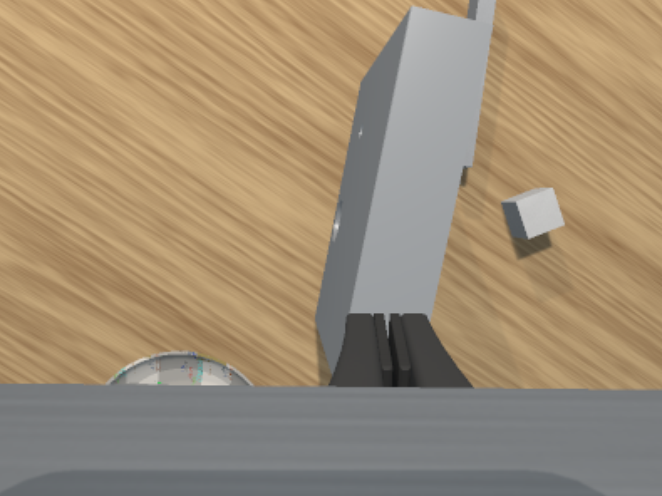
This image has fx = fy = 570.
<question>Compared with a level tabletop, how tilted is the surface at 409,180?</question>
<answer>Around 0°.</answer>
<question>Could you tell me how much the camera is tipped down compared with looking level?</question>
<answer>Around 83°.</answer>
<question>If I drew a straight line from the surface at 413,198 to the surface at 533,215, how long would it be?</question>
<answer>Around 18.2 cm.</answer>
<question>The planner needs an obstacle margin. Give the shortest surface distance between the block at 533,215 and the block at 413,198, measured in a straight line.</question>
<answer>Around 8.5 cm.</answer>
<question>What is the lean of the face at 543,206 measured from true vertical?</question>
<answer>Around 90°.</answer>
